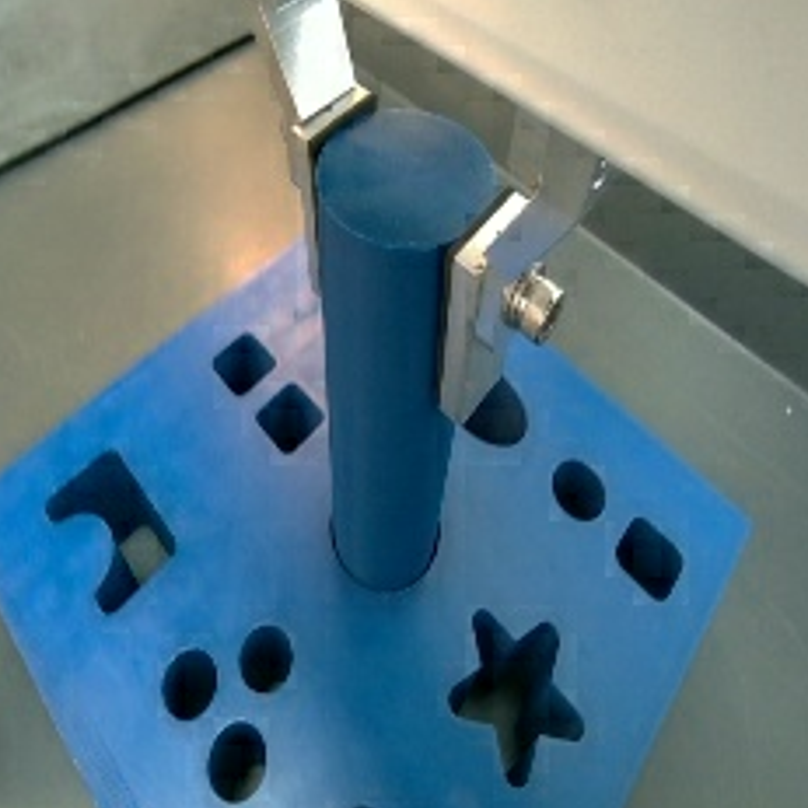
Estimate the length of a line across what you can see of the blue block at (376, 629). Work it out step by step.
Physical span ≈ 24.6 cm
Edge pixels: (17, 462), (645, 754)
Span in pixels = √((645 − 17)² + (754 − 462)²) = 693 px
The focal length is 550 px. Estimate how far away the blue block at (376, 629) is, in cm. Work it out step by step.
Distance = focal length × physical span / span in pixels = 550 × 24.6 / 693 = 19.5 cm
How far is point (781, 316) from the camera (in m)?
0.308
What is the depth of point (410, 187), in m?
0.112
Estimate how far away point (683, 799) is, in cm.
21.8
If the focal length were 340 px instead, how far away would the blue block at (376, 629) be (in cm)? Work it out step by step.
Distance = focal length × physical span / span in pixels = 340 × 24.6 / 693 = 12.1 cm
